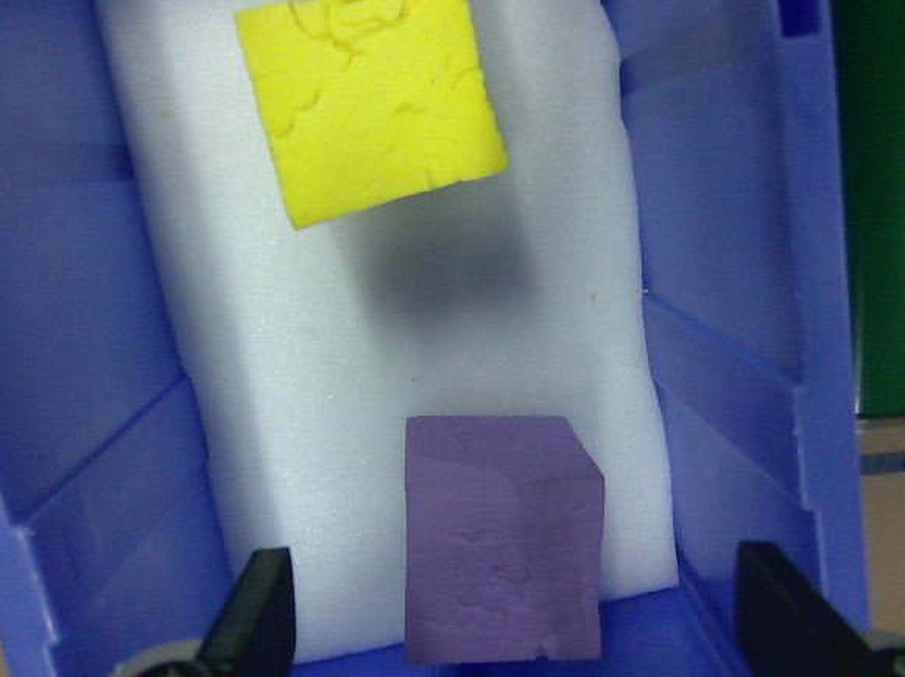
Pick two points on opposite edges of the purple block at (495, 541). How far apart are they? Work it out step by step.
Physical size ≈ 6.0 cm
Opposite edges: (407, 541), (602, 541)
Size in the image = 602 - 407 = 195 px
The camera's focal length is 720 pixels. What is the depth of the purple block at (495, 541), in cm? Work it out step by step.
Depth = focal length × physical size / size in the image = 720 × 6.0 / 195 = 22.2 cm
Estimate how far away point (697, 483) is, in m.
0.243
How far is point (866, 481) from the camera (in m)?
0.313
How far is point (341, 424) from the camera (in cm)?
26.1
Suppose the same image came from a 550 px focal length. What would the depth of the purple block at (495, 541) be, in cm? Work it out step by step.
Depth = focal length × physical size / size in the image = 550 × 6.0 / 195 = 16.9 cm
